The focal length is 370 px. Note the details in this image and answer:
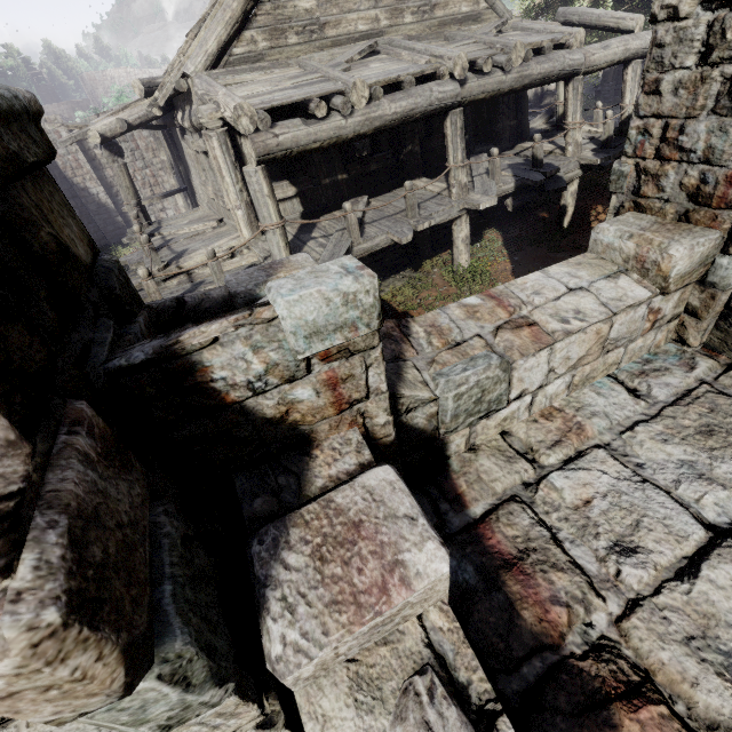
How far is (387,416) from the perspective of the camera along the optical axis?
2174mm

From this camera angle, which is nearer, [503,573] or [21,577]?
[21,577]

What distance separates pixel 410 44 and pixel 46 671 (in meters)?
10.7

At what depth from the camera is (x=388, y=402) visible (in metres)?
2.12

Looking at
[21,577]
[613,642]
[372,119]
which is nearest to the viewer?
[21,577]

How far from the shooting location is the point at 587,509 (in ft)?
8.98

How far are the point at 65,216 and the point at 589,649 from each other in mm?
3555

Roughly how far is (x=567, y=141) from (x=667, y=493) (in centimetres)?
1067

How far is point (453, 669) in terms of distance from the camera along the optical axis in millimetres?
1473

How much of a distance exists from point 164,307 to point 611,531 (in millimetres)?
3425

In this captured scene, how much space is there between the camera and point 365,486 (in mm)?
1768

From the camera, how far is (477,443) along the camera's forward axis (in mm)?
3334

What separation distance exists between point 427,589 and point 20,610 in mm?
1271

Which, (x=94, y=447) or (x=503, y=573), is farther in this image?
(x=503, y=573)

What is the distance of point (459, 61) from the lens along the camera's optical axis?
720cm

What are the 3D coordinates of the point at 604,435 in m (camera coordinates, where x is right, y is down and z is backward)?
(2.08, 0.60, -3.20)

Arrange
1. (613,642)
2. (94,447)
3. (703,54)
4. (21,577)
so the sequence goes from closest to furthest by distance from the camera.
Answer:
(21,577)
(94,447)
(613,642)
(703,54)

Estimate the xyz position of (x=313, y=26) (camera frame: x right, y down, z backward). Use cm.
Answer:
(-113, -735, -793)

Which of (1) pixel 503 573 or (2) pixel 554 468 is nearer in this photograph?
(1) pixel 503 573

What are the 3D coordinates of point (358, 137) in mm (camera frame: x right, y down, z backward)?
(-144, -4425, -7098)

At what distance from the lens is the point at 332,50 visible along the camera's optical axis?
805 centimetres

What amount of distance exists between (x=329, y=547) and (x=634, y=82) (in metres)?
14.3

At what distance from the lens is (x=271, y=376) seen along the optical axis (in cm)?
168
